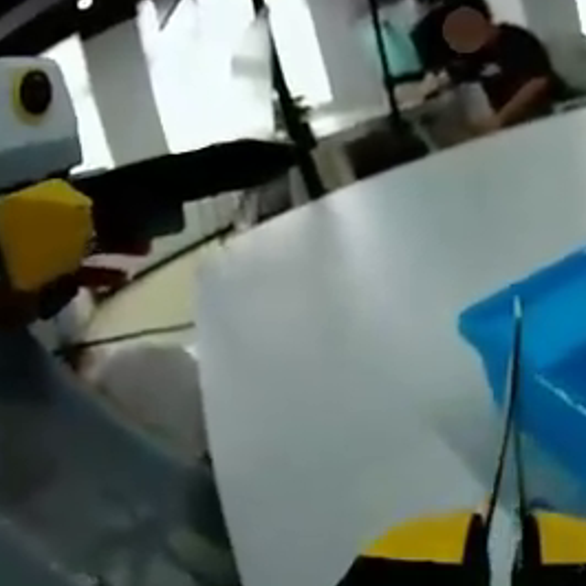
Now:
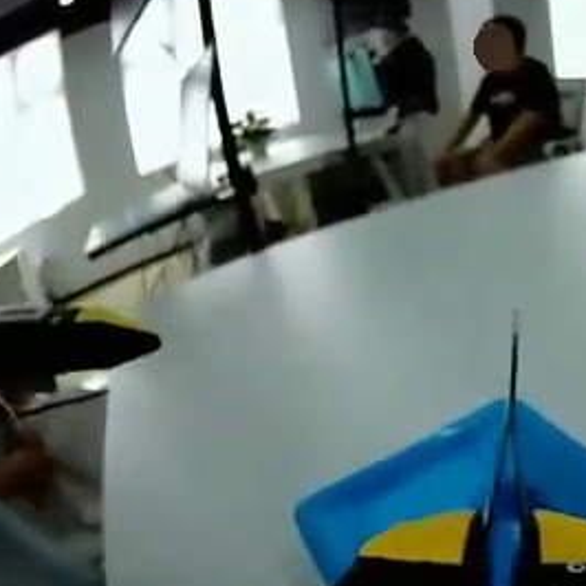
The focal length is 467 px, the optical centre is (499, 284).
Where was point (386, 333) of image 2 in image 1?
[480, 233]
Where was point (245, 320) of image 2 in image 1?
[332, 243]
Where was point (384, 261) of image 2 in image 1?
[459, 186]
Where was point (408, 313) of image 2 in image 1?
[496, 217]
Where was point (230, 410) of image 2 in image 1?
[335, 307]
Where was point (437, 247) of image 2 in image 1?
[508, 172]
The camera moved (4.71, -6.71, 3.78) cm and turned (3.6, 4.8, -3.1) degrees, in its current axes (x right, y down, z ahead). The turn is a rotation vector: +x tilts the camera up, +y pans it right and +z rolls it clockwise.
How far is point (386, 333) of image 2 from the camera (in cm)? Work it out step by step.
Same point in image 1: (480, 233)
Lens distortion: small
Corrected for the turn = (480, 233) rotated by (-3.6, -4.8, 3.1) degrees = (443, 260)
Shift in y = 260 - 333 = -73 px
Pixels from centre = 260 - 284 = -24 px
Depth = (focal length · move down - pixels from centre · move ahead) / shift = (467 · (-6.71) - (-24) · 3.78) / (-73) = (-3133.57 - (-90.72)) / (-73) = -3042.85 / (-73) = 41.7 cm
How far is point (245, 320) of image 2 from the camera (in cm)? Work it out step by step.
Same point in image 1: (332, 243)
Lens distortion: too large to triangulate
Depth ≈ 46.4 cm
